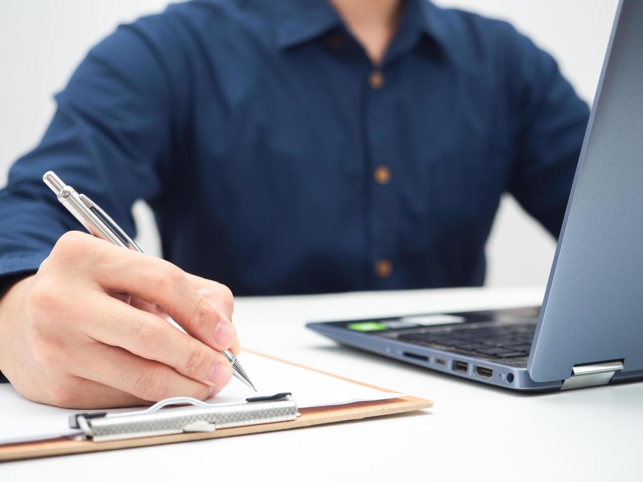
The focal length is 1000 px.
The longest visible dimension of the silver pen is 0.152 m.
Along its longest axis, the metal clipboard clip at pixel [185, 418] measures 0.103 m.
In this image, the depth of the laptop keyboard is roughly 0.594 m.
The pen clip at pixel [110, 223] is at a depth of 0.520 m.
The real-world length of the pen clip at pixel [110, 223] comes to approximately 0.044 m.
The silver pen measures 0.010 m across.
To fit around the pen clip at pixel [110, 223], the fingers should spread 0.004 m.
